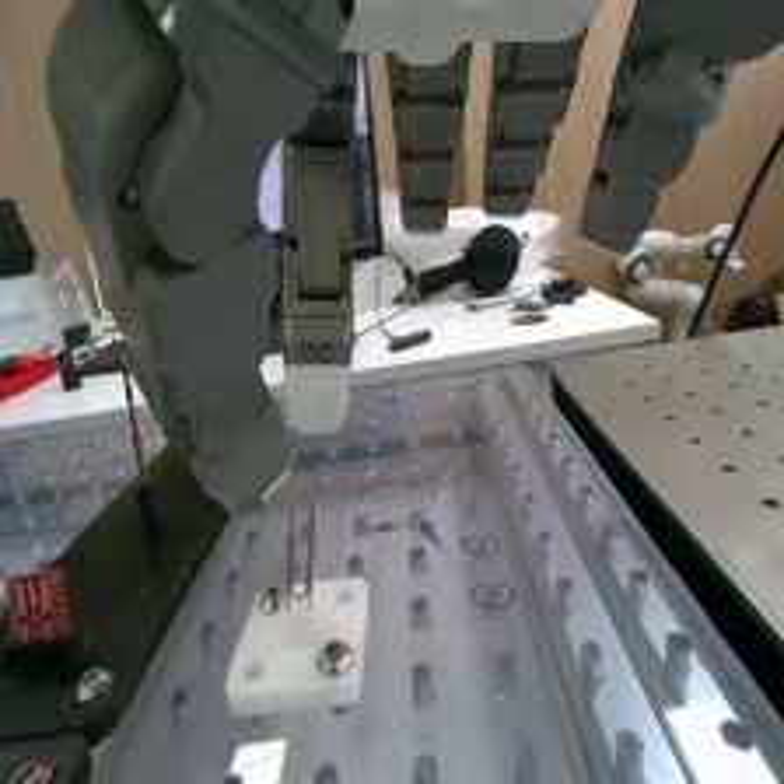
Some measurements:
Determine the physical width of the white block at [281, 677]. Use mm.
40
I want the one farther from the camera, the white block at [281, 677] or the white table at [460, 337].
white table
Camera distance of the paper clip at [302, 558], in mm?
196
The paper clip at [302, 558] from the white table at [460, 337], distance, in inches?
21.3
